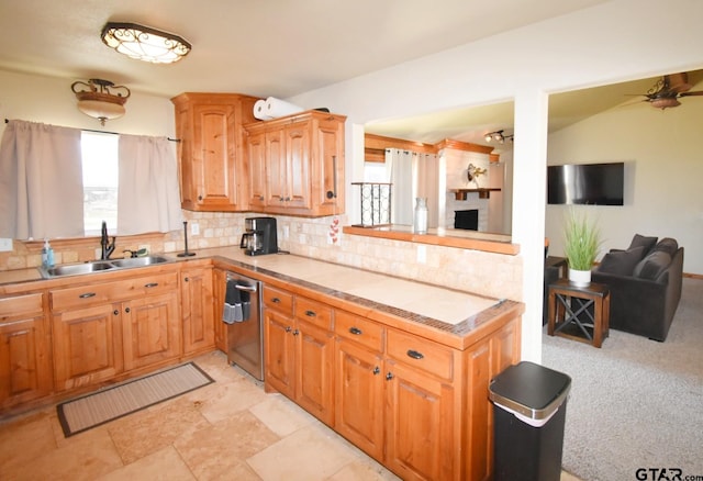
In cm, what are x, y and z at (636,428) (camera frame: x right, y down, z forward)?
(178, 118, 238)

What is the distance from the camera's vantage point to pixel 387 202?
3254 mm

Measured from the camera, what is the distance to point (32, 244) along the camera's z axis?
302 cm

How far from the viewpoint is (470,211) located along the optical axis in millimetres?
6660

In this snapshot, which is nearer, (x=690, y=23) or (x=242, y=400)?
(x=690, y=23)

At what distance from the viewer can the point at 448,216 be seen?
630 cm

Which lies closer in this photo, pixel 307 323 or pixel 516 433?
pixel 516 433

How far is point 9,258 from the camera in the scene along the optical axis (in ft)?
9.65

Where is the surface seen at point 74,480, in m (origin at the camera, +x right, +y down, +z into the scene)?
(-1.48, 1.28, 2.04)

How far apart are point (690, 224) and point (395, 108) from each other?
240 inches

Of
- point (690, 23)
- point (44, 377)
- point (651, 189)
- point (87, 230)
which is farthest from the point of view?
point (651, 189)

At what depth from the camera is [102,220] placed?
3396 millimetres

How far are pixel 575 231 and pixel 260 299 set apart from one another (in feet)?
10.3

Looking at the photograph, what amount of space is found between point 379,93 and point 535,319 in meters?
1.89

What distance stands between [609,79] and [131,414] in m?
3.49

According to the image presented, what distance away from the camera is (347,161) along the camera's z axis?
314cm

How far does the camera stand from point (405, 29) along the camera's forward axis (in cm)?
214

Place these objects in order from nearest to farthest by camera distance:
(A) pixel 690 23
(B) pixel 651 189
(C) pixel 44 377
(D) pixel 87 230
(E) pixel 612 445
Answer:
1. (A) pixel 690 23
2. (E) pixel 612 445
3. (C) pixel 44 377
4. (D) pixel 87 230
5. (B) pixel 651 189

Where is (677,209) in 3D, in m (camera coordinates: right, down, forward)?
(5.28, -0.51, 6.18)

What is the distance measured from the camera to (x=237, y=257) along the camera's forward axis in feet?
11.5

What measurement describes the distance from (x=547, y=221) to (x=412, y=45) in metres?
6.44

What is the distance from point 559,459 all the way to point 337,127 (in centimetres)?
258

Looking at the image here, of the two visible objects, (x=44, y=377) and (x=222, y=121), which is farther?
(x=222, y=121)
